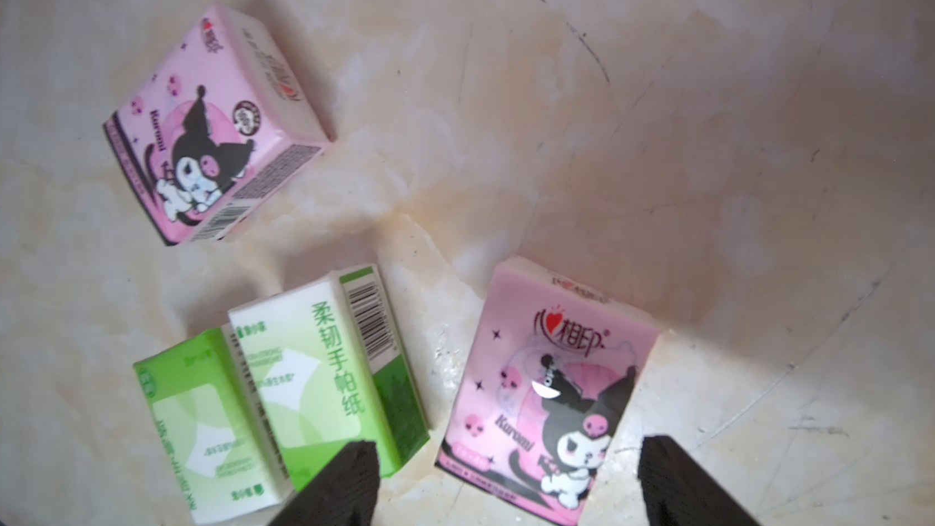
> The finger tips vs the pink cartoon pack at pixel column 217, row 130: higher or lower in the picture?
lower
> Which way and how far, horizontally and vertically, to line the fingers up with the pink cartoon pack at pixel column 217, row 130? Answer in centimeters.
left by 10.5; up by 6.6
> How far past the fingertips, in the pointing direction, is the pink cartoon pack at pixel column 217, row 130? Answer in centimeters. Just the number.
7.8
